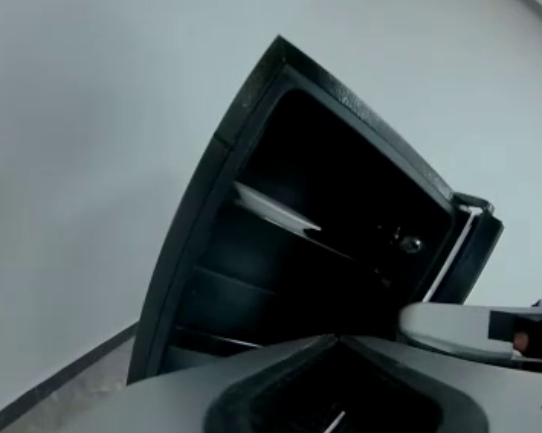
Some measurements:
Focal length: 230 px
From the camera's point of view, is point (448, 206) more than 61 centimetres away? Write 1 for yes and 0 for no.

0

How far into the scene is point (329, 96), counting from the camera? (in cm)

21.9 centimetres from the camera.

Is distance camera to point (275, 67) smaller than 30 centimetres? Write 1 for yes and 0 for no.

1

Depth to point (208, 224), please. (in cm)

That's 22.6 centimetres.

